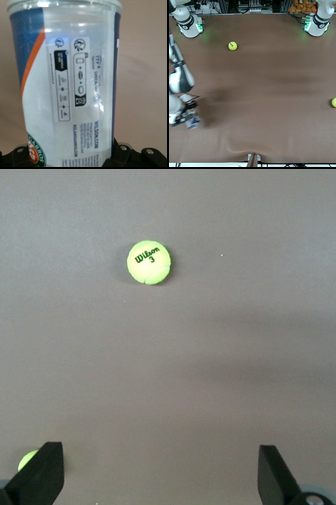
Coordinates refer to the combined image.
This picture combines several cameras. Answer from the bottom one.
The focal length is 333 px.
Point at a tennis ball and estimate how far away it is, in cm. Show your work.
Position in the image: (149, 261)
Endpoints: (126, 262), (171, 262)
Size in the image = 171 - 126 = 45 px
Real size ≈ 6.9 cm
Distance from the camera = focal length × real size / size in the image = 333 × 6.9 / 45 = 51.1 cm
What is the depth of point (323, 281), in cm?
57.8
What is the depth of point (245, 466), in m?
0.642
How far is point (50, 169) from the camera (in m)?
0.530
